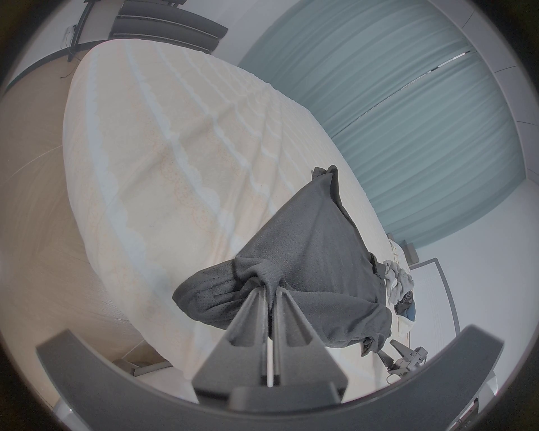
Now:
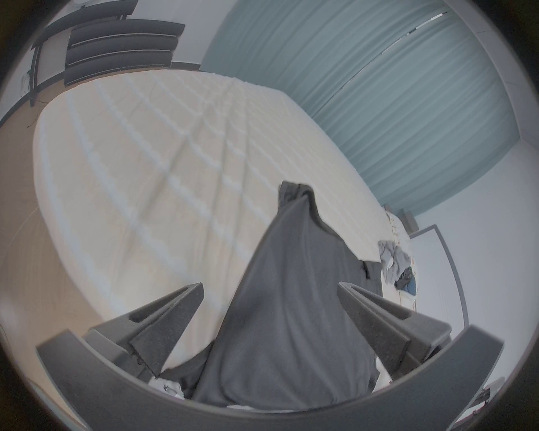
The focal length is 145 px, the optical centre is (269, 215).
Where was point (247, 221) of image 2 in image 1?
[280, 188]
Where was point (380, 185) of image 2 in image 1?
[386, 213]
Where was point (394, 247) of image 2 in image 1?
[398, 268]
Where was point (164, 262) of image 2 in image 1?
[194, 190]
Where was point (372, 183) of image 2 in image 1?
[378, 210]
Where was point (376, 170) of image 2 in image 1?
[384, 198]
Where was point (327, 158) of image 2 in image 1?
[343, 174]
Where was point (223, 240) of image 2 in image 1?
[258, 194]
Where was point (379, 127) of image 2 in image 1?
[392, 157]
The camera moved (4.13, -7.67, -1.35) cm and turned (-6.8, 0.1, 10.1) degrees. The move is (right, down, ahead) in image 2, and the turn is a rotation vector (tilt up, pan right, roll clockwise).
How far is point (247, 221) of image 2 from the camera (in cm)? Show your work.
Match in image 1: (280, 188)
Lens distortion: small
Corrected for the turn = (280, 188) rotated by (6.8, -0.1, -10.1) degrees = (273, 168)
Parallax in y = 168 - 221 = -53 px
Pixels from centre = 168 - 215 = -47 px
Depth = (focal length * move down - pixels from centre * move ahead) / parallax = (145 * (-7.67) - (-47) * (-1.35)) / (-53) = (-1112.15 - 63.45) / (-53) = -1175.6 / (-53) = 22.2 cm
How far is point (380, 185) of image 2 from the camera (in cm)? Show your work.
Match in image 1: (386, 213)
Lens distortion: too large to triangulate
Estimated depth ~ 134.2 cm
